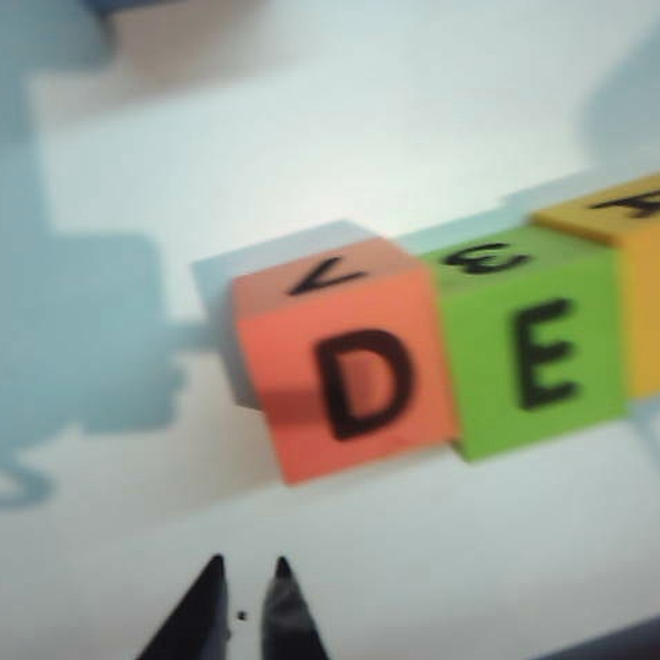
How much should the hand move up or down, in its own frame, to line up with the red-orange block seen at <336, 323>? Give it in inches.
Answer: up: 0.2 inches
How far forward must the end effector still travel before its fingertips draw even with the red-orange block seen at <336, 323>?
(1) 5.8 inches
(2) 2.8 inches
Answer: 2
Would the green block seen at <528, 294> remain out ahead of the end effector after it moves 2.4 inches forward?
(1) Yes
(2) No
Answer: 1
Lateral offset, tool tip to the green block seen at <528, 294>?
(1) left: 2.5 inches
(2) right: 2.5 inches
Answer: 2
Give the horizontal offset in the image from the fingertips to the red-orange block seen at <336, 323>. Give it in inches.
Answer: right: 0.6 inches
